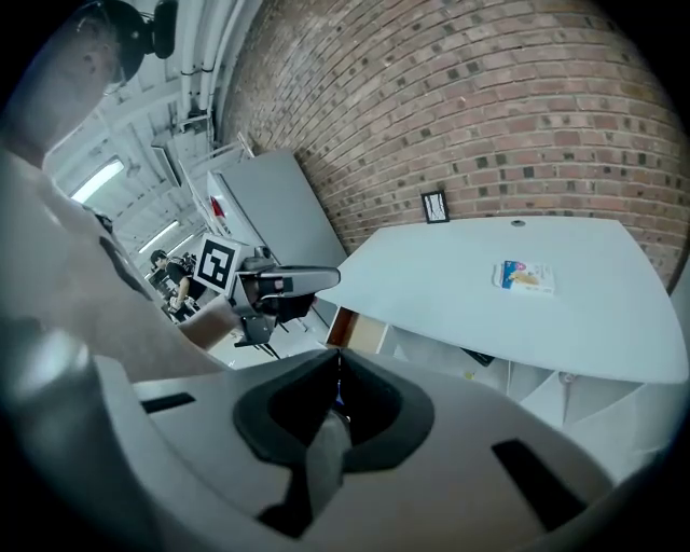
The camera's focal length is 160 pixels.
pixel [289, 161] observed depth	947 mm
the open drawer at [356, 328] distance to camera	795 mm
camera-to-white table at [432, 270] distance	495 mm
